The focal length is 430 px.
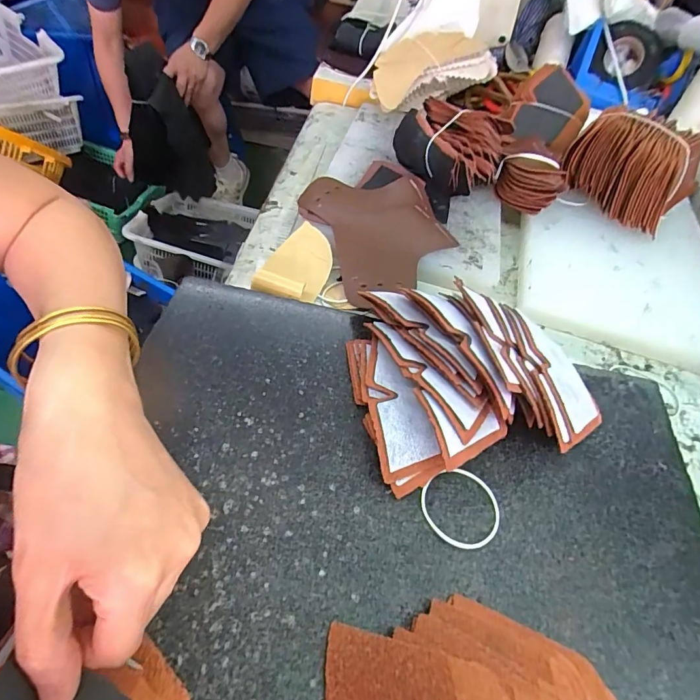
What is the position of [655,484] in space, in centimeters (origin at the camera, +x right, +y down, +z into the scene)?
(20.6, 9.0, 29.8)

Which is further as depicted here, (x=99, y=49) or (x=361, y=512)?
(x=99, y=49)

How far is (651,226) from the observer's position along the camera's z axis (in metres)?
0.444

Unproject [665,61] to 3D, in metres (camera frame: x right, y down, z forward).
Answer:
(0.413, -0.378, 0.566)

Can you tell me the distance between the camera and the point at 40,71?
38.38 inches

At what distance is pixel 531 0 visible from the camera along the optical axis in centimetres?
60.5

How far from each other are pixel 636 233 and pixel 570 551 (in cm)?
34.4

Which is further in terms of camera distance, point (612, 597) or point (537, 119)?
point (537, 119)

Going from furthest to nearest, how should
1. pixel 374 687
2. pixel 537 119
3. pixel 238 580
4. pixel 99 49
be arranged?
1. pixel 99 49
2. pixel 537 119
3. pixel 238 580
4. pixel 374 687

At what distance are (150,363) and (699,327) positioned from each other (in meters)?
0.453

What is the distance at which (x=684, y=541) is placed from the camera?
27.5cm

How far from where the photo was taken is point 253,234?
0.434 metres

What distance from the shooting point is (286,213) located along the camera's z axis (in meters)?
0.453

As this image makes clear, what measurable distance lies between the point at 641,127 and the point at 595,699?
460 millimetres

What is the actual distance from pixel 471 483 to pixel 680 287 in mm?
300

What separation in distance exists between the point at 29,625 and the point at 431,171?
18.19 inches

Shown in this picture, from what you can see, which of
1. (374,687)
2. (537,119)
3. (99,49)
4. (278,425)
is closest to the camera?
(374,687)

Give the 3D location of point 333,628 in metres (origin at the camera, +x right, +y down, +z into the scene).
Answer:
(-0.009, 0.141, 0.221)

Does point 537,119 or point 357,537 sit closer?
point 357,537

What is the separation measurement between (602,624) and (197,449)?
25.1 cm

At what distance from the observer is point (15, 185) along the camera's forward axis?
0.253 m

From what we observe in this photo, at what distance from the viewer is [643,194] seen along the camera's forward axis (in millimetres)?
432

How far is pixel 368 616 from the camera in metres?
0.229
